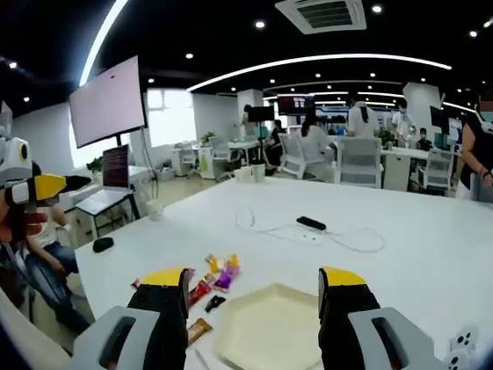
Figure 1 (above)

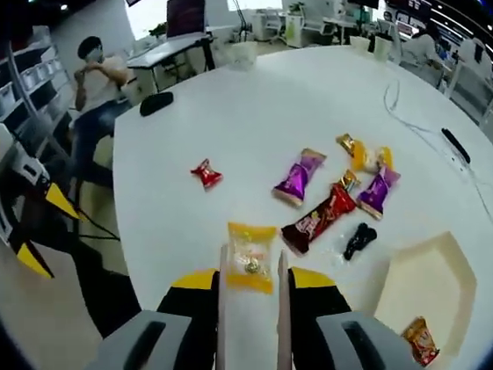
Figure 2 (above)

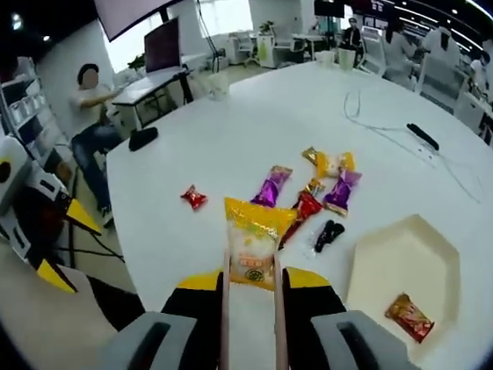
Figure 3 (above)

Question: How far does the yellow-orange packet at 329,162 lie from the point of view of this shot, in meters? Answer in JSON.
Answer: {"result_m": 0.29}

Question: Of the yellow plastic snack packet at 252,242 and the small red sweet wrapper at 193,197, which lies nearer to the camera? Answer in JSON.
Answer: {"result": "yellow plastic snack packet"}

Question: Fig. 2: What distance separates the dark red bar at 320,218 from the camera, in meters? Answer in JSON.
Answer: {"result_m": 0.19}

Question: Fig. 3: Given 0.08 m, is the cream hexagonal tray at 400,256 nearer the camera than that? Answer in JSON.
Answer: {"result": false}

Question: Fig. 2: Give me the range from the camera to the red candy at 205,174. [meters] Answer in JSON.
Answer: {"result_m": 0.25}

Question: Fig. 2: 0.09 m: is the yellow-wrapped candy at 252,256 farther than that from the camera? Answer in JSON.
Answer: {"result": true}

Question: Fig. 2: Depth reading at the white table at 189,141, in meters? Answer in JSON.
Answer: {"result_m": 0.31}

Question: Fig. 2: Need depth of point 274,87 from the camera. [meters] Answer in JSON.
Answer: {"result_m": 0.39}

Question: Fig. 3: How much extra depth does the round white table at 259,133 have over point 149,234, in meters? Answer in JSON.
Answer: {"result_m": 0.13}

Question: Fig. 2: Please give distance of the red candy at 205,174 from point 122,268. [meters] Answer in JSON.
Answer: {"result_m": 1.12}

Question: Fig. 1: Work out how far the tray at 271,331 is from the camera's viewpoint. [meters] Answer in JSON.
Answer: {"result_m": 0.26}

